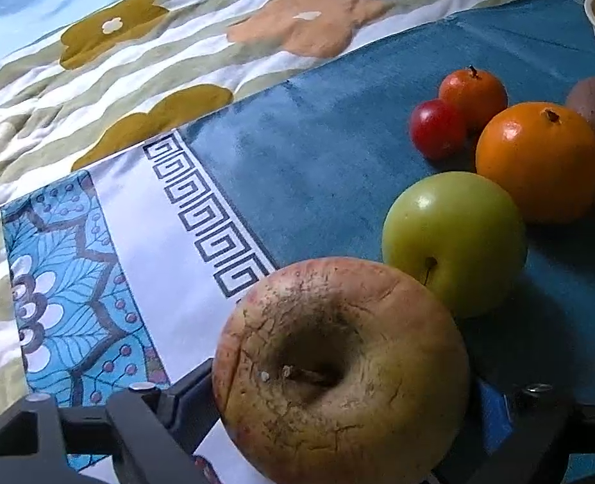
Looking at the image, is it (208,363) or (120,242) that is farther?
(120,242)

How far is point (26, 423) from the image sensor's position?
83mm

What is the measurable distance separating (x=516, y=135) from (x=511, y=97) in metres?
0.110

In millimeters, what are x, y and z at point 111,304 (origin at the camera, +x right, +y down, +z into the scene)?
(-88, 29, 214)

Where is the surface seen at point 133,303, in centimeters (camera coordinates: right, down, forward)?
(-7.7, 2.8, 21.3)

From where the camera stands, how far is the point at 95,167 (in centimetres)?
28.9

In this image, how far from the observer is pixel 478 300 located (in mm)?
159

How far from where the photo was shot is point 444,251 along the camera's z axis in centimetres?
15.5

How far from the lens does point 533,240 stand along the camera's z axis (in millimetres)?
199

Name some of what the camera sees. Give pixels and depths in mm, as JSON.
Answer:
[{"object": "flowered quilt", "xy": [29, 121], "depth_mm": 775}, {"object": "wrinkled tan apple", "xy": [341, 378], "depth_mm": 116}]

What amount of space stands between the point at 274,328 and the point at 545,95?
251 mm

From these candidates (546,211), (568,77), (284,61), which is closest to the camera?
(546,211)

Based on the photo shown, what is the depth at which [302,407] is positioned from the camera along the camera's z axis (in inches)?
4.47

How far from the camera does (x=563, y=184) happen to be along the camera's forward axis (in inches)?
6.99

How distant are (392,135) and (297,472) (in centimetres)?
20.0

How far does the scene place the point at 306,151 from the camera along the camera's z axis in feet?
0.868

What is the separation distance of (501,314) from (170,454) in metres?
0.148

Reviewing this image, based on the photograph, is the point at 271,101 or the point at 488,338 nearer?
the point at 488,338
